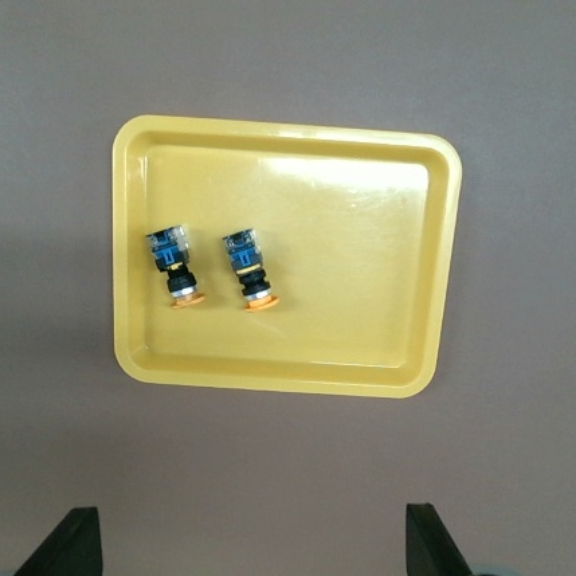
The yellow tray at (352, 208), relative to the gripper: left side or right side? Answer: Right
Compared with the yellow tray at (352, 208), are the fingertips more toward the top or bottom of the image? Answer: Bottom
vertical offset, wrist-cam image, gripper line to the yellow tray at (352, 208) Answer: Up by 0.134 m
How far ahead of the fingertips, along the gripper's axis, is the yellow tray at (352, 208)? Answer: 0.378 m
